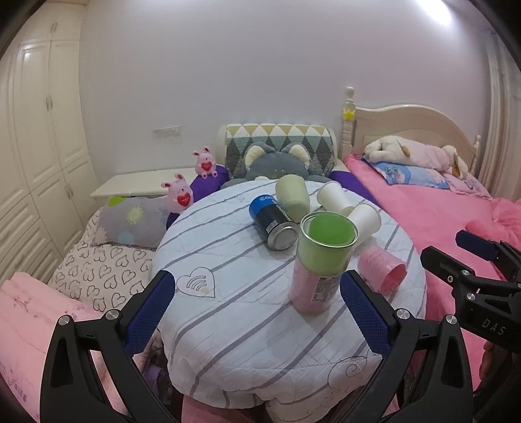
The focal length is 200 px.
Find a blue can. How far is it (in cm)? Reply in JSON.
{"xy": [274, 221], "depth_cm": 35.0}
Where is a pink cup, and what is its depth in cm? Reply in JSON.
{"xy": [382, 269], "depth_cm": 24.6}
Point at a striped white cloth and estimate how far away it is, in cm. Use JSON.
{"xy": [235, 287], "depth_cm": 29.4}
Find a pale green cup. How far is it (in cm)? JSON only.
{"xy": [291, 196], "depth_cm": 42.3}
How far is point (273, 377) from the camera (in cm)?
17.8
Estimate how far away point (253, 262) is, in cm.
34.1
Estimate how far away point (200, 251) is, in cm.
36.2
